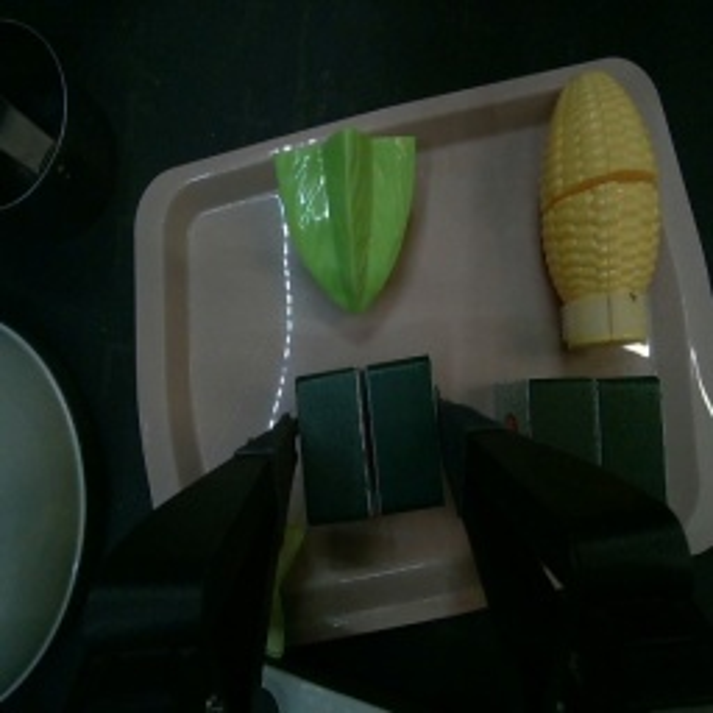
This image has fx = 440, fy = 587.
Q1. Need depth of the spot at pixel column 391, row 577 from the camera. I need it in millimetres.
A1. 168 millimetres

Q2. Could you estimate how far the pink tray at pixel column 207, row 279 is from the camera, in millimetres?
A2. 179 millimetres

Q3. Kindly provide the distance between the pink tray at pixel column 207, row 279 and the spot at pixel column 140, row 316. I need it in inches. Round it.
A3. 1 inch

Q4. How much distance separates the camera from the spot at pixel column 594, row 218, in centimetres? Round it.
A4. 14 centimetres

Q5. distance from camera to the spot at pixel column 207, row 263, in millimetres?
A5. 180 millimetres

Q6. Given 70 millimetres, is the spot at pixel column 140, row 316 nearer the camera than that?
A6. Nope

